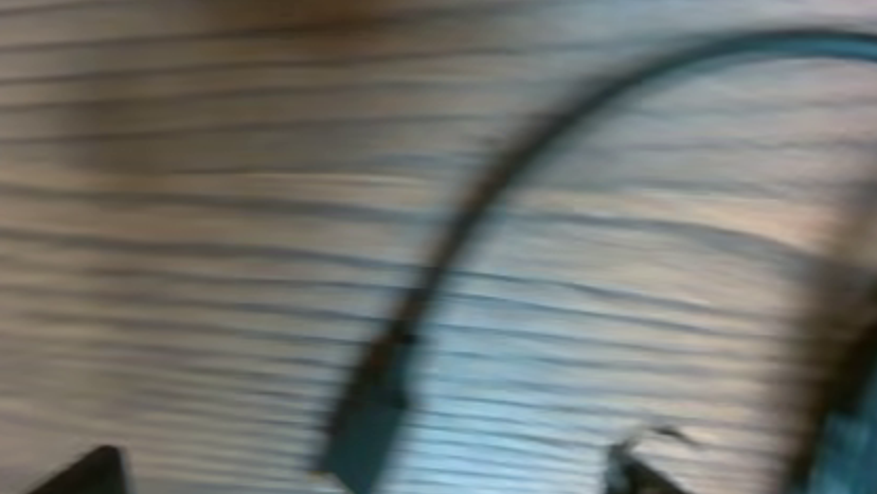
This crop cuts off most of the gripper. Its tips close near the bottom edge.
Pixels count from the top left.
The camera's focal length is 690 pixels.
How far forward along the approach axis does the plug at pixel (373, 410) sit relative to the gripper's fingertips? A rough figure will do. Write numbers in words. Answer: forty-three millimetres
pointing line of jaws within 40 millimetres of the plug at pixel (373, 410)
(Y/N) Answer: Y
